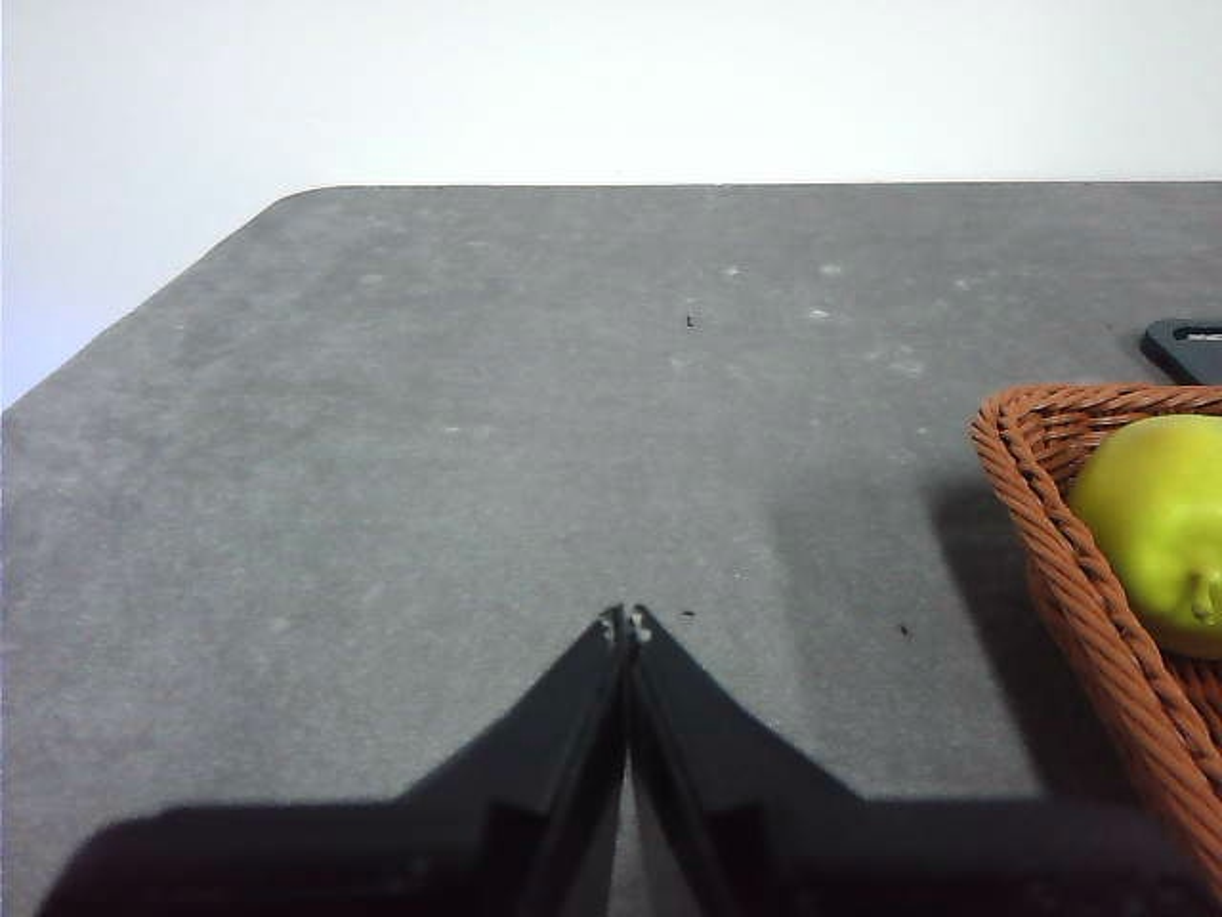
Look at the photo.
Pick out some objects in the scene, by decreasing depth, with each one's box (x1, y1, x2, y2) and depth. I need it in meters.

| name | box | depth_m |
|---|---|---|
| green apple | [1069, 415, 1222, 659] | 0.236 |
| brown wicker basket | [972, 384, 1222, 896] | 0.186 |

